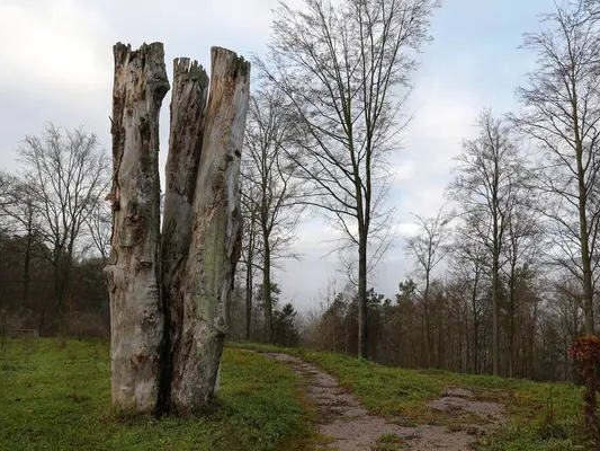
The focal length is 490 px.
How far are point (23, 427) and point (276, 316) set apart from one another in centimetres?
2773

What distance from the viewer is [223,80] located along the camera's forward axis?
7.35 m

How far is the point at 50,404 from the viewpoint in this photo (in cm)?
716

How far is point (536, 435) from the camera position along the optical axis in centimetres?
605

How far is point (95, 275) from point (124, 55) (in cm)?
3249

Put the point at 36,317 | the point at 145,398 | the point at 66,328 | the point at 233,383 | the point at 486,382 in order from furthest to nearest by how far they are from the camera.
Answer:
1. the point at 36,317
2. the point at 66,328
3. the point at 486,382
4. the point at 233,383
5. the point at 145,398

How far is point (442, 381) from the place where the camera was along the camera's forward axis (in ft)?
38.9

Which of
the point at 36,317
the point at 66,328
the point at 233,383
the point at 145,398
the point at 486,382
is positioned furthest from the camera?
the point at 36,317

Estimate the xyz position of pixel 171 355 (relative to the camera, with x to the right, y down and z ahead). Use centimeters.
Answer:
(-177, 179, 681)

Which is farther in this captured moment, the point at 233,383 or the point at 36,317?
the point at 36,317

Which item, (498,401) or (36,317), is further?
(36,317)

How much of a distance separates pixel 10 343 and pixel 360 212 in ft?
41.1

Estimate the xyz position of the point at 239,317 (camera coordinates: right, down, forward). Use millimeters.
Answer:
(-4786, 7214, 38869)

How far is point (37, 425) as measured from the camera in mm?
6047

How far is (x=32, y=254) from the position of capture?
30995mm

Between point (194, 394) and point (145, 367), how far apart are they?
2.40ft

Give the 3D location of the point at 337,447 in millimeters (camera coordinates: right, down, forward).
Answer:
(454, 2708, 6051)

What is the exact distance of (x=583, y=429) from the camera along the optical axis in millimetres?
5821

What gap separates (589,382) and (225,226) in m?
4.91

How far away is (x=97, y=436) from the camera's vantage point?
18.4ft

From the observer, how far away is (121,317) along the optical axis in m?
6.56

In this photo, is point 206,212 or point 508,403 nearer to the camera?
point 206,212

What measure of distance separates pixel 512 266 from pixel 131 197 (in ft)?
64.9
